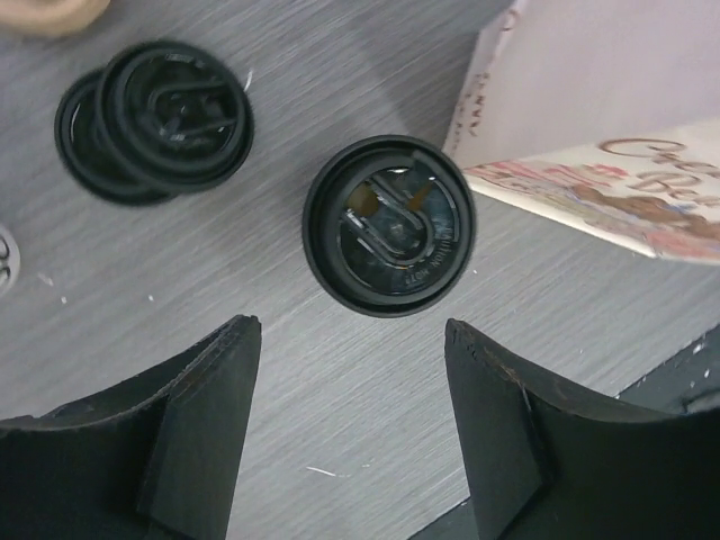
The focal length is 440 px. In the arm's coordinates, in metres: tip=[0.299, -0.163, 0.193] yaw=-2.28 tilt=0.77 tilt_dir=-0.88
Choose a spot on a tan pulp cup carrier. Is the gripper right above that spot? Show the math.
Tan pulp cup carrier: at (59, 21)
Where the gripper would land: (329, 294)
Error right in the image: about -0.133 m
Error up in the image: about 0.137 m
Image right, in the arm's axes = (cos(yaw), sin(yaw)) = (cos(-2.28), sin(-2.28)) = (-0.651, -0.759)
Image up, in the arm's axes = (-sin(yaw), cos(yaw)) = (0.759, -0.651)
Move = error right * image right + error up * image up = -0.133 * (-0.651, -0.759) + 0.137 * (0.759, -0.651) = (0.191, 0.012) m
Goal = tip + move = (0.299, -0.163) + (0.191, 0.012) = (0.490, -0.151) m
Distance to move = sqrt(0.191^2 + 0.012^2) = 0.191 m
Lined up (within 0.02 m)? 0.191 >= 0.02, so no
